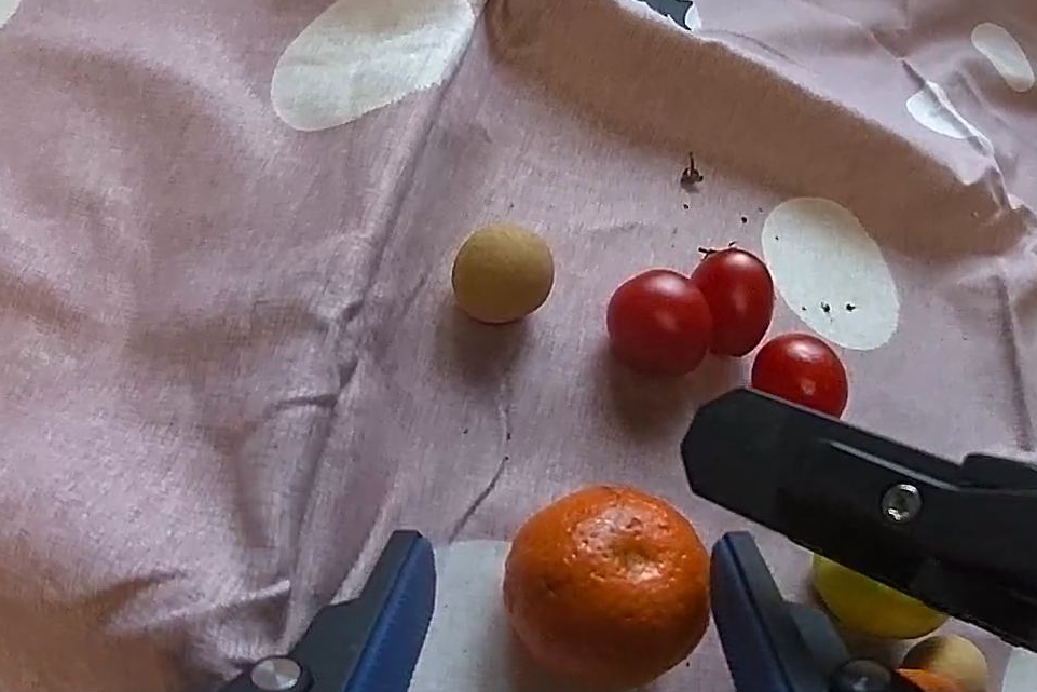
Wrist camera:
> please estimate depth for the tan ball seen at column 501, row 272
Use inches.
6.4 inches.
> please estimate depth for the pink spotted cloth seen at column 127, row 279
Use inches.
5.5 inches.
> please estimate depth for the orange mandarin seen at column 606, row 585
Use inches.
4.6 inches.
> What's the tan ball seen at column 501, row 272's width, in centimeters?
2.6 centimeters.
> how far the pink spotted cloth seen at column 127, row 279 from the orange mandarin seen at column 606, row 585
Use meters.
0.140 meters.
